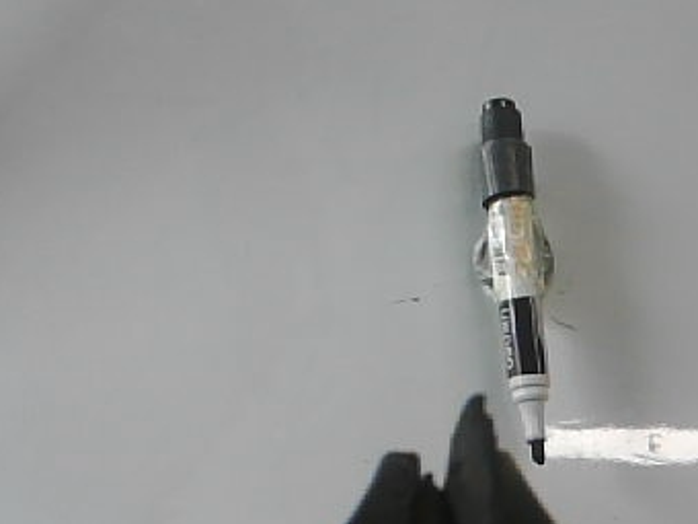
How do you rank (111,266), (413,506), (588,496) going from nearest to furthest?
(413,506), (588,496), (111,266)

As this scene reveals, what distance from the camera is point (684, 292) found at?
0.377 m

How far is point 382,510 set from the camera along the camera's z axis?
9.6 centimetres

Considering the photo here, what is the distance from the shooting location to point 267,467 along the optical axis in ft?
1.249

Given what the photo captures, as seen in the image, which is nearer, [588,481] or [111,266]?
[588,481]

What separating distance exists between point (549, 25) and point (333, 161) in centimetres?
10.2

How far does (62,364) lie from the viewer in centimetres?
40.0

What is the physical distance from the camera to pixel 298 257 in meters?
0.399

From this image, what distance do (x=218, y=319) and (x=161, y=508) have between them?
0.073 meters

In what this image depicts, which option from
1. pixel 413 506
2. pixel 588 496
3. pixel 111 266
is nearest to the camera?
pixel 413 506

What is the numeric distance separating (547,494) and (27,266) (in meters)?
0.218

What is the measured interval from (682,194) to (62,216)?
243 mm

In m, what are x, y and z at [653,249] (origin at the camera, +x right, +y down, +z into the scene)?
(0.117, -0.005, 0.382)

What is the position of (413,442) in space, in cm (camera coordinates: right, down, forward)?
(2.4, 6.7, 37.4)

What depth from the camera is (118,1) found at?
1.390ft

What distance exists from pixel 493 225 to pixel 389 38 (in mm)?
102

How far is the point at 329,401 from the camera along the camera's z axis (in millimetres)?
384

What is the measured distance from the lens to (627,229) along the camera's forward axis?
15.14 inches

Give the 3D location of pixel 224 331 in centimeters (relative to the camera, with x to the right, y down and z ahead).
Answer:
(-4.7, 2.7, 39.5)

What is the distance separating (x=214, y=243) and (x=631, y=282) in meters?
0.163

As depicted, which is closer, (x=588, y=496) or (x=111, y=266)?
(x=588, y=496)

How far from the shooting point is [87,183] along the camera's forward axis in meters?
0.415

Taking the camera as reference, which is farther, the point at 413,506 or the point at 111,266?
the point at 111,266
